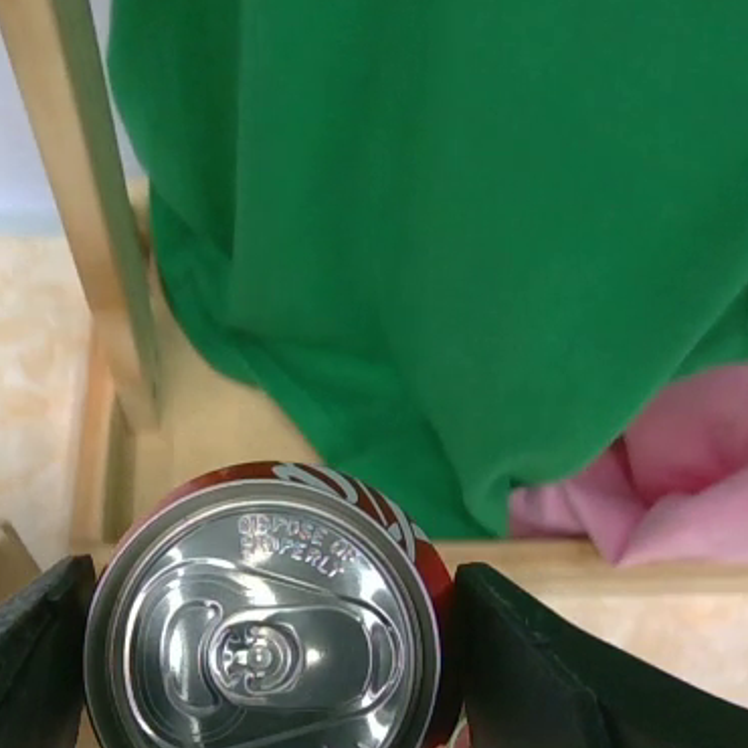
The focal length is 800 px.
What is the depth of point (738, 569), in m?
0.390
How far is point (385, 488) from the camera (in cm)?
40.5
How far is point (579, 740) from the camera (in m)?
0.091
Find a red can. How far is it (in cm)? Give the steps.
Location: (273, 660)
Endpoints: (85, 659), (457, 659)
Size in the image = 457 - 85 = 372 px
Actual size ~ 5.6 cm
Depth = focal length * actual size / size in the image = 800 * 5.6 / 372 = 12.0 cm
